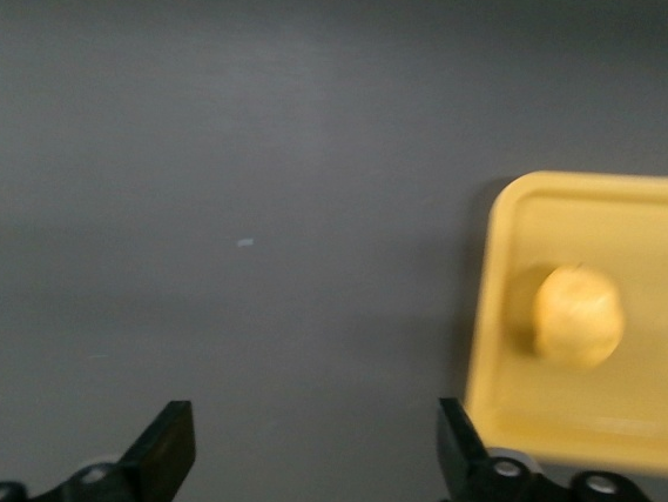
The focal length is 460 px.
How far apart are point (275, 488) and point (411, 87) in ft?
1.440

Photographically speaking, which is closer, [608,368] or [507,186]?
[507,186]

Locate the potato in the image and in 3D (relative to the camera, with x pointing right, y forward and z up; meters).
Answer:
[577, 314], at (0.196, 0.359, -0.051)

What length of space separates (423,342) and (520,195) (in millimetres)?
165

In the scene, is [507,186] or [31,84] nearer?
[507,186]

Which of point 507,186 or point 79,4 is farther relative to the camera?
point 79,4

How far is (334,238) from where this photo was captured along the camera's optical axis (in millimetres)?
434

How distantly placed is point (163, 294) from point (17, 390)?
22.5 cm

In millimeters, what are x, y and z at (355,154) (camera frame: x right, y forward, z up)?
(19, 415, 87)

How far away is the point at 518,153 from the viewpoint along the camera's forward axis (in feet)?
1.295

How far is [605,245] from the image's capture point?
0.395 m

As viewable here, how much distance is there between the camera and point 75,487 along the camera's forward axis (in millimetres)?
103

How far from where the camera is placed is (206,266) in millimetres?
459

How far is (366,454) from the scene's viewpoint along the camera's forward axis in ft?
1.557

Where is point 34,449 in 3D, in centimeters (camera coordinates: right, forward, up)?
(-35.2, 53.5, -23.4)

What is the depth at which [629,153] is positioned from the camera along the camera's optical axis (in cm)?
38.1

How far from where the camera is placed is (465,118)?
15.57 inches

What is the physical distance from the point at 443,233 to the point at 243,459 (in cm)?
32.6
